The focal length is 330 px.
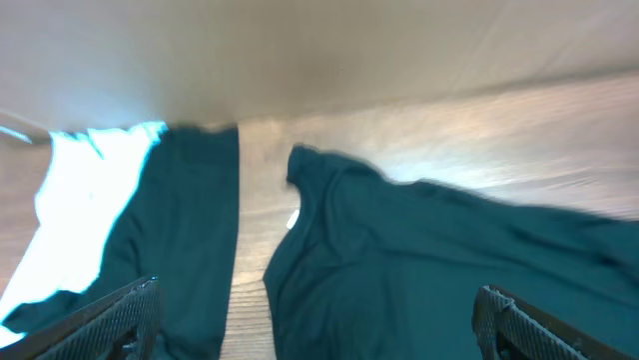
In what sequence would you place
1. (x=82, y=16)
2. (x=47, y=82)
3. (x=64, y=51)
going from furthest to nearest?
(x=47, y=82) > (x=64, y=51) > (x=82, y=16)

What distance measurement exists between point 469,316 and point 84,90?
1.963 ft

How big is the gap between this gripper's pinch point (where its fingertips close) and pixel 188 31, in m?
0.342

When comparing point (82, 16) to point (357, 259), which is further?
point (357, 259)

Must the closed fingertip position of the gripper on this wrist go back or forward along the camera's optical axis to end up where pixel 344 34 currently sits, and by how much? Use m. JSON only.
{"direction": "forward", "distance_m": 0.275}

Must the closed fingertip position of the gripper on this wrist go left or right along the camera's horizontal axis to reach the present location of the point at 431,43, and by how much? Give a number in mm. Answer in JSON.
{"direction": "right", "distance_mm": 140}

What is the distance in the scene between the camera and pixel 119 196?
1.716 feet

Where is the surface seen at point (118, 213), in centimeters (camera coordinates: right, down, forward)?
(-32.2, 5.2, 51.3)

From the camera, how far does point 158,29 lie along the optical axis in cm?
33.4

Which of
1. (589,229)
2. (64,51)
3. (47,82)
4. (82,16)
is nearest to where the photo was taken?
(82,16)

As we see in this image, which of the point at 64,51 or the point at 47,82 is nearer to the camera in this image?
the point at 64,51

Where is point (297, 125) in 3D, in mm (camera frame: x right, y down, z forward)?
(-40, -93, 549)

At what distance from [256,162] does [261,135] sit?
4.9 cm

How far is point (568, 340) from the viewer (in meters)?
0.062

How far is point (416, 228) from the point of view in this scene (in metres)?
0.466

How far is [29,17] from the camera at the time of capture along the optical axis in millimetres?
304

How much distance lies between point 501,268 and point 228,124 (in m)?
0.478

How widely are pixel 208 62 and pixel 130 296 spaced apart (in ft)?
1.222

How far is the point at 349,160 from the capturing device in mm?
502

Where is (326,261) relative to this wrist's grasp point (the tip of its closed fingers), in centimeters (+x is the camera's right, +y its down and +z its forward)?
(1.0, 8.3, 37.6)

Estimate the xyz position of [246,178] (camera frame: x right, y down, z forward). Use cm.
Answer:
(-12.1, -0.3, 52.7)

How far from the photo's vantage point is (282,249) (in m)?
0.483

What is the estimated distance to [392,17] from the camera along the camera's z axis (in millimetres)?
351

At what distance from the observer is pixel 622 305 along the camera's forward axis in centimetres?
41.6

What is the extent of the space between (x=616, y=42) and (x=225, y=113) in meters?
0.584

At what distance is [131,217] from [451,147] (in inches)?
20.20

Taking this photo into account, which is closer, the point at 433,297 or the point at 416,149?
the point at 433,297
